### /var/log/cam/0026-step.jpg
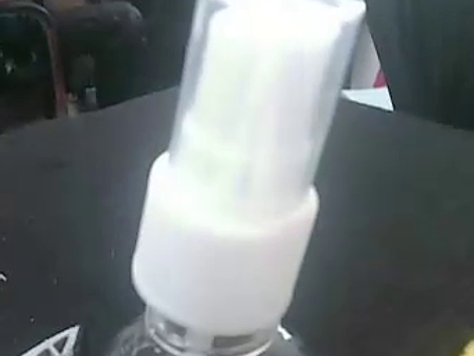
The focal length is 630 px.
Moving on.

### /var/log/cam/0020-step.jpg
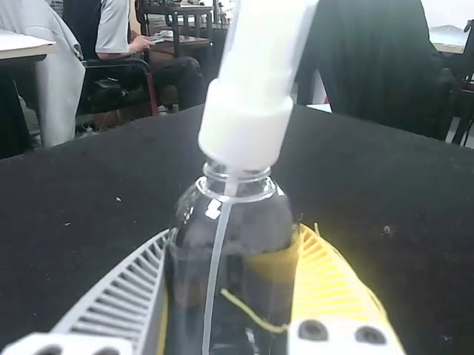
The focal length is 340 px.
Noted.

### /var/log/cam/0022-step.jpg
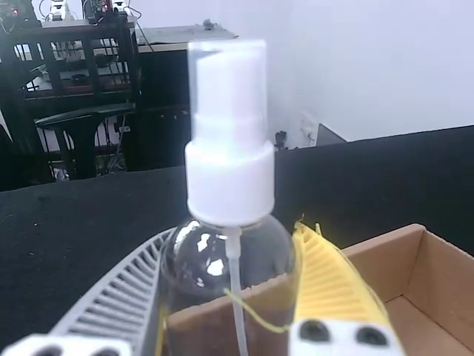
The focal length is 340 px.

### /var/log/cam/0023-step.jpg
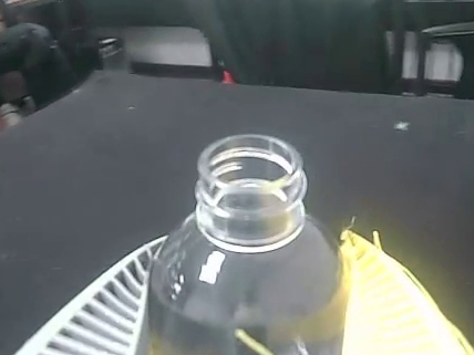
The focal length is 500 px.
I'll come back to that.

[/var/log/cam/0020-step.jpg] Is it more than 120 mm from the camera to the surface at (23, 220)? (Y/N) Y
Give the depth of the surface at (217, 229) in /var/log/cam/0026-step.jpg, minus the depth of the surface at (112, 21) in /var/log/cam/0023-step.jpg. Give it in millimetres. -2057 mm
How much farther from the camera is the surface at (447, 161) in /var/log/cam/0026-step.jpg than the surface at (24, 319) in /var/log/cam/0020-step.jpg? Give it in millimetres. 264 mm
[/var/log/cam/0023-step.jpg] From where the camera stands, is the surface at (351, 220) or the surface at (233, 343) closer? The surface at (233, 343)
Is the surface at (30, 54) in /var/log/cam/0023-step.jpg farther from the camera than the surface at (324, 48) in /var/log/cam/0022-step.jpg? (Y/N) Y
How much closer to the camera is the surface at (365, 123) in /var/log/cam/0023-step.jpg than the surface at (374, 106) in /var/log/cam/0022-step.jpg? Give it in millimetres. 728 mm
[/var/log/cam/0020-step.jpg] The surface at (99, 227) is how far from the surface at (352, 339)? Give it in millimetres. Roughly 227 mm
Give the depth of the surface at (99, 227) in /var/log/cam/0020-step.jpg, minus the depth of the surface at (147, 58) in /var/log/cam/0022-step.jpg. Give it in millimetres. -1031 mm
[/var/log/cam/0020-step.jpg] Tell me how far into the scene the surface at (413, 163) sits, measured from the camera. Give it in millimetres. Roughly 369 mm
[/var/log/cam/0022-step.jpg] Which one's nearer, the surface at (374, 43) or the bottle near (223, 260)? The bottle near (223, 260)
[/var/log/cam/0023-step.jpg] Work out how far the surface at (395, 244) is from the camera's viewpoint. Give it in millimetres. Roughly 272 mm
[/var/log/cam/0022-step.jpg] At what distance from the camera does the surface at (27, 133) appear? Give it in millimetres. Roughly 962 mm
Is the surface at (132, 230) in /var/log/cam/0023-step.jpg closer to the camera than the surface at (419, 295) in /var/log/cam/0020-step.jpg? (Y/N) N
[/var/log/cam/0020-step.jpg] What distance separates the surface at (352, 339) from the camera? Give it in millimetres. Roughly 73 mm
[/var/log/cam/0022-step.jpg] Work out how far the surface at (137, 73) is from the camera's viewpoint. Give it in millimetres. Roughly 986 mm
